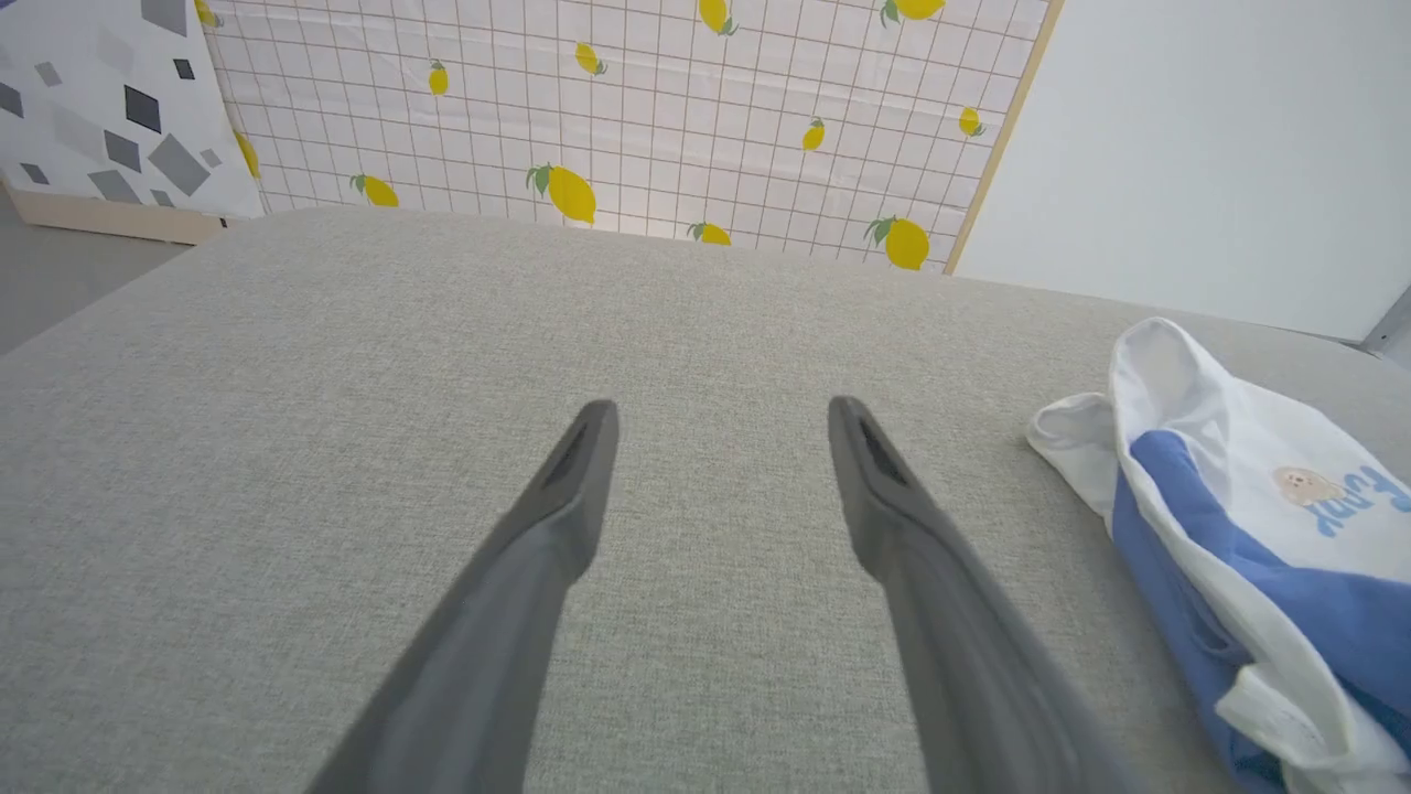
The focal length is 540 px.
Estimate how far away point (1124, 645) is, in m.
0.20
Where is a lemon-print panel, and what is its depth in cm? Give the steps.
Position in the image: (618, 110)
Edge pixels: (244, 136), (1006, 136)
Apparent size = 1006 - 244 = 762 px
Actual size ≈ 128.5 cm
Depth = focal length × actual size / apparent size = 540 × 128.5 / 762 = 91.1 cm
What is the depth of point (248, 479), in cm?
21.3
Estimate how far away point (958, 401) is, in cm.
29.9
